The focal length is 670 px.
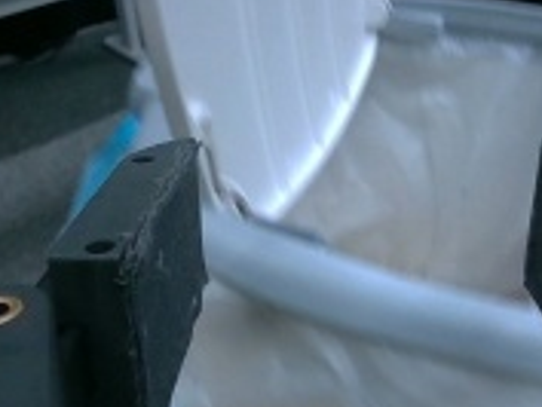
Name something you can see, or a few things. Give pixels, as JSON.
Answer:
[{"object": "clear plastic bag", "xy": [470, 347]}]

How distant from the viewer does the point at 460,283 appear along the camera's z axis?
1.149 feet

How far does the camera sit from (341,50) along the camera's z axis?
9.63 inches

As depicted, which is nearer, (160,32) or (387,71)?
(160,32)

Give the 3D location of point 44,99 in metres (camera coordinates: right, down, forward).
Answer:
(-0.663, -0.307, 2.007)

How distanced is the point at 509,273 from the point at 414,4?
0.478 ft

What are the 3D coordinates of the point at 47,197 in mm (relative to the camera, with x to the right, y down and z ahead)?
(-533, -15, 1634)

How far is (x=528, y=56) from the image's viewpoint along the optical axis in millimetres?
275

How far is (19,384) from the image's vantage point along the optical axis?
0.209 ft

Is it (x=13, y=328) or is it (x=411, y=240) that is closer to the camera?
(x=13, y=328)

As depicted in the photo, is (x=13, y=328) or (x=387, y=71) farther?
(x=387, y=71)

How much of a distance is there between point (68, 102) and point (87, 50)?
348 mm

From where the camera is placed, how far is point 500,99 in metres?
0.290

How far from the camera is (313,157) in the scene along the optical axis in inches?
9.09

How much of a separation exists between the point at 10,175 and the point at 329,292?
1.695m

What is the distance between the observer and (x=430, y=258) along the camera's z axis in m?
0.352

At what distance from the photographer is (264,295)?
0.156m

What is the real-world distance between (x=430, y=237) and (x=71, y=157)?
5.079 feet
